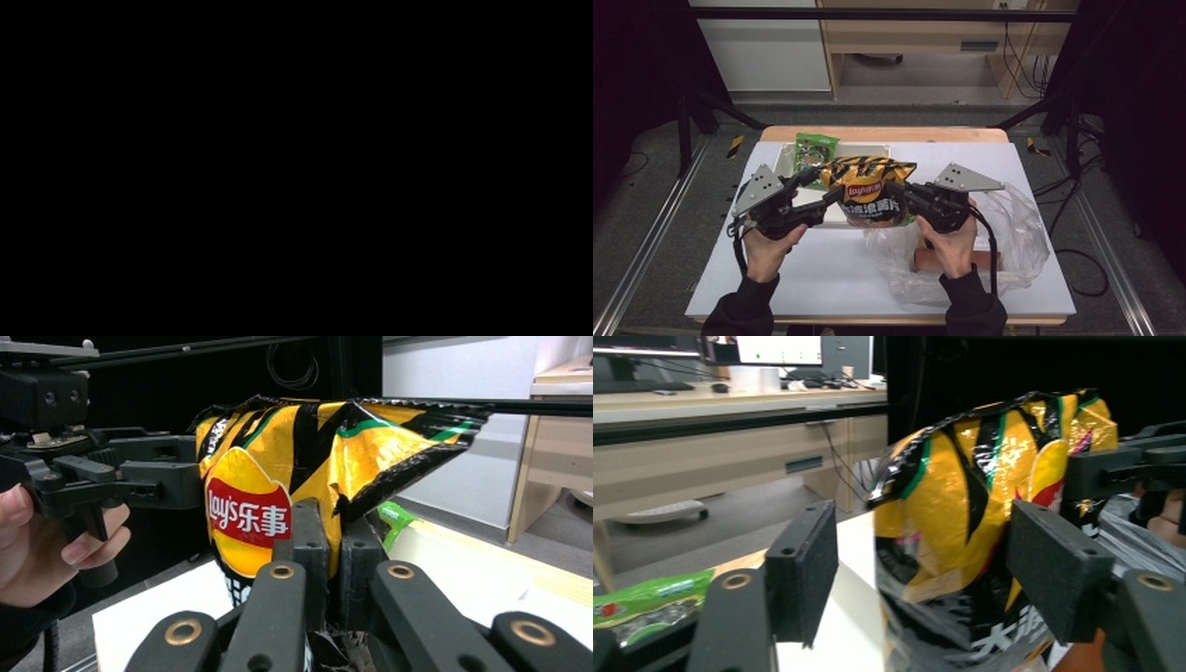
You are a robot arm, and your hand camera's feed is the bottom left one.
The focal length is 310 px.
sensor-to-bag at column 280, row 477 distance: 12 centimeters
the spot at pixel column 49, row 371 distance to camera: 19 centimeters
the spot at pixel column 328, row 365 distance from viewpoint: 149 centimeters
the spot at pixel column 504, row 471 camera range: 132 centimeters
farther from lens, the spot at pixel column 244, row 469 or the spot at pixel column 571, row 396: the spot at pixel column 571, row 396
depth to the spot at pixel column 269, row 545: 11 centimeters
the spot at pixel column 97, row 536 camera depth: 18 centimeters
